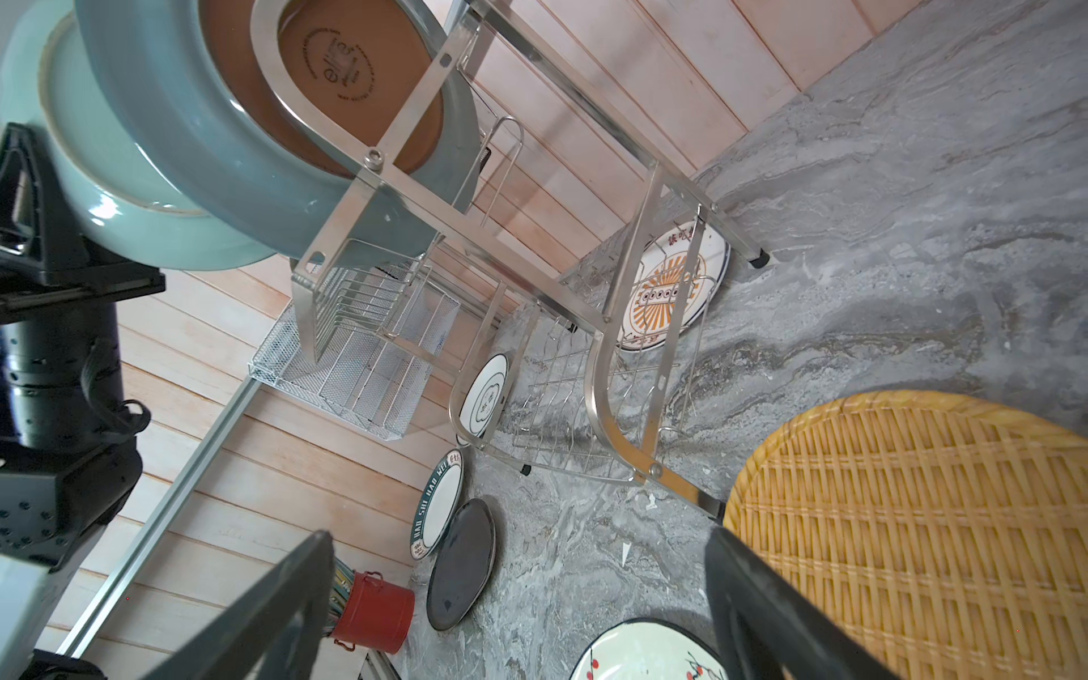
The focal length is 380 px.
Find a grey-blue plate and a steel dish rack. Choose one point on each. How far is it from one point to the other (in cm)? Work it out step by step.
Grey-blue plate: at (179, 111), depth: about 19.0 cm
Steel dish rack: at (595, 402), depth: about 25.6 cm
Gap across the image: about 26.6 cm
Depth gap = 25.6 - 19.0 = 6.6 cm
Distance = sqrt(gap across the image^2 + depth gap^2) = sqrt(26.6^2 + 6.6^2) = 27.4 cm
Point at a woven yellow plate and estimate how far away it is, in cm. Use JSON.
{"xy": [912, 501], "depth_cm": 20.4}
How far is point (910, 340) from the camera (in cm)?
24.5
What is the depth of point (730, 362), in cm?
35.1
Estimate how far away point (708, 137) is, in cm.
53.7
